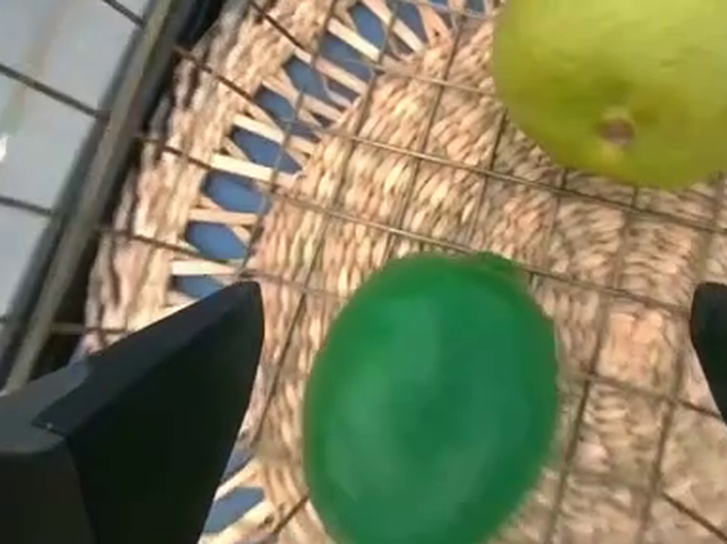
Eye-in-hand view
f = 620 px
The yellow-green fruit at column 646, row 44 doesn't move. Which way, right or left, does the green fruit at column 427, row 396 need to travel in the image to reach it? right
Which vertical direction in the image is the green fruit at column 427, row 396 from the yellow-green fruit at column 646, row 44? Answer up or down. down
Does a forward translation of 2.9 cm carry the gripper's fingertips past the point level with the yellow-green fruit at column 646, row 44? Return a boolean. false
